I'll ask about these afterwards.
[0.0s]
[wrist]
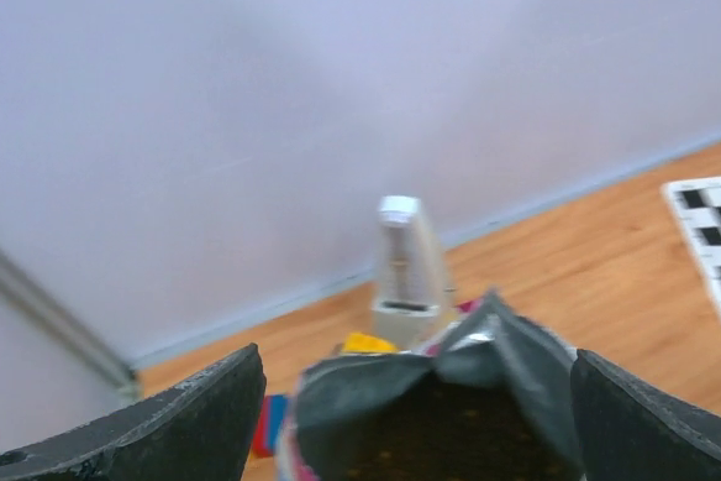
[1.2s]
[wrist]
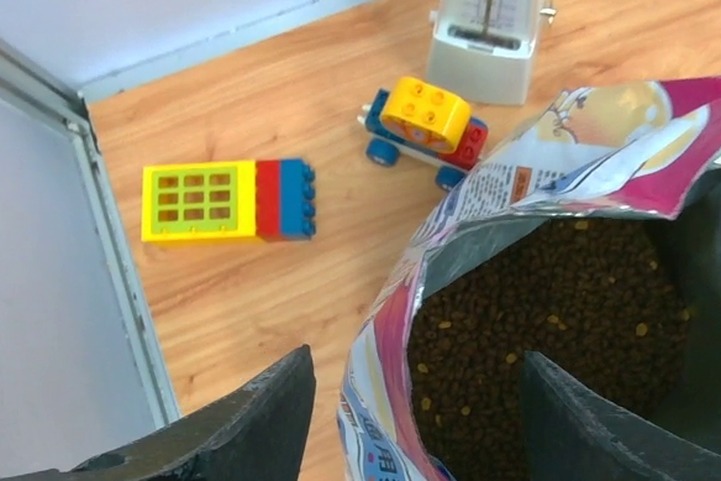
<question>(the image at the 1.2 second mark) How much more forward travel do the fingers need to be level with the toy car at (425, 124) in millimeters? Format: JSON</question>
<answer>{"value_mm": 263}</answer>
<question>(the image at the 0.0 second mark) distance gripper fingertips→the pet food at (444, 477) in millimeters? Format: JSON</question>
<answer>{"value_mm": 371}</answer>
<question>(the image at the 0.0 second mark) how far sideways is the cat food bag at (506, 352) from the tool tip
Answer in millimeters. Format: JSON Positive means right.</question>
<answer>{"right_mm": 62}</answer>
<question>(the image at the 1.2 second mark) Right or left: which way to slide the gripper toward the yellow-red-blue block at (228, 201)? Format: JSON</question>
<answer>{"value": "left"}</answer>
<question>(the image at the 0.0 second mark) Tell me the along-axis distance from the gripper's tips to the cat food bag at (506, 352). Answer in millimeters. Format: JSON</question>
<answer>{"value_mm": 128}</answer>
